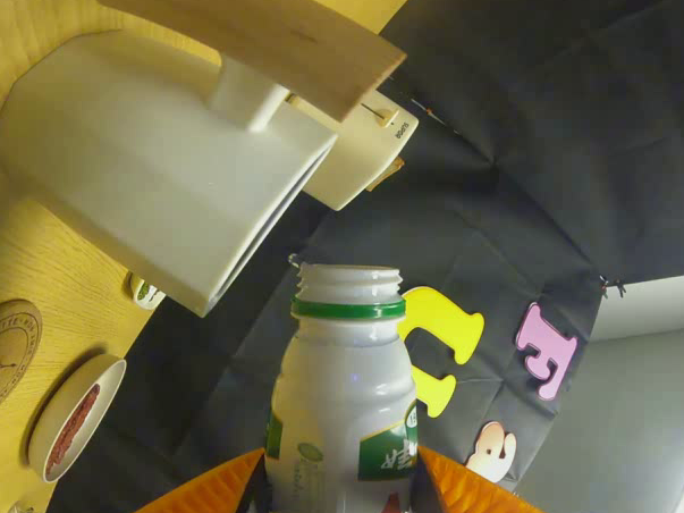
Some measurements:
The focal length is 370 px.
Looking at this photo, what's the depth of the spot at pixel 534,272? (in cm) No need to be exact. about 125 centimeters
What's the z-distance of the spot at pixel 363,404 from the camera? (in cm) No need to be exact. about 10 centimeters
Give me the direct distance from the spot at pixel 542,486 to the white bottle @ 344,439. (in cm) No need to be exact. about 270 centimeters
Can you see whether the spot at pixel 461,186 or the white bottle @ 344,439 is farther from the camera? the spot at pixel 461,186
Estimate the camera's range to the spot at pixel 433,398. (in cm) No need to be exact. about 96 centimeters
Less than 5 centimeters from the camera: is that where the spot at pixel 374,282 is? no
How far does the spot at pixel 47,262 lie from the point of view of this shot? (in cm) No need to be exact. about 20 centimeters
